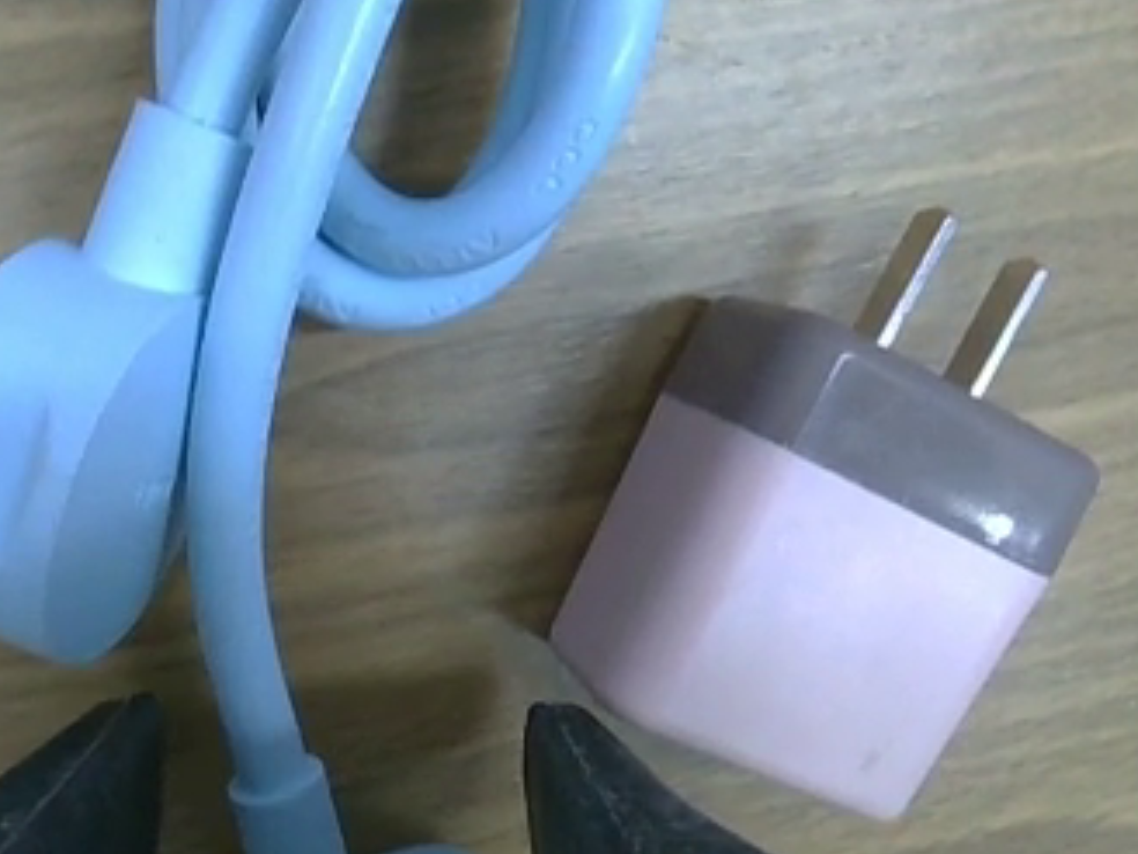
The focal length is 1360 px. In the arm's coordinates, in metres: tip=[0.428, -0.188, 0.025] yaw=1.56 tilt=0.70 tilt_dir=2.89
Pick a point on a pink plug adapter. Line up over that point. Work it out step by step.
Pink plug adapter: at (837, 532)
Spot straight below the gripper: (331, 707)
Offset right in the picture: about 0.046 m
Offset up in the picture: about 0.023 m
Picture right, in the arm's axes = (cos(yaw), sin(yaw)) = (cos(1.56), sin(1.56)) = (0.011, 1.000)
Picture up, in the arm's axes = (-sin(yaw), cos(yaw)) = (-1.000, 0.011)
Move = offset right * picture right + offset up * picture up = 0.046 * (0.011, 1.000) + 0.023 * (-1.000, 0.011) = (-0.022, 0.046) m
Target = tip + move = (0.428, -0.188) + (-0.022, 0.046) = (0.406, -0.142) m
Distance to move = sqrt((-0.022)^2 + 0.046^2) = 0.051 m
Lined up before the move (within 0.02 m)? 0.051 >= 0.02, so no
